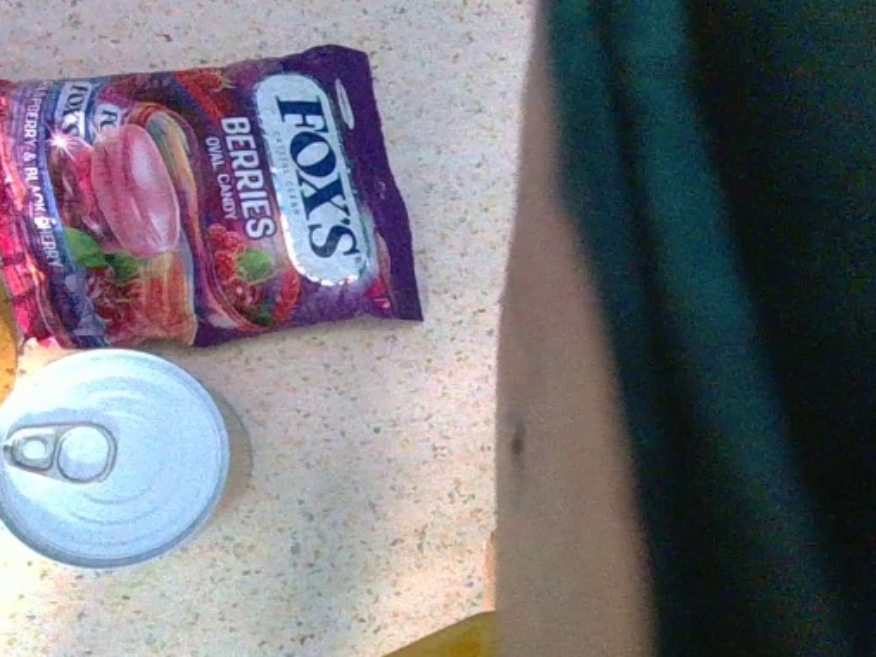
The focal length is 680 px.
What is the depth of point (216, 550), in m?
0.29
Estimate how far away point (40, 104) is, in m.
0.27
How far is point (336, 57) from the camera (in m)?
0.31
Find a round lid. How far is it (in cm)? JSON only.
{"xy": [107, 445], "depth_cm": 22.8}
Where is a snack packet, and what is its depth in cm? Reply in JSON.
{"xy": [189, 206], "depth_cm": 27.3}
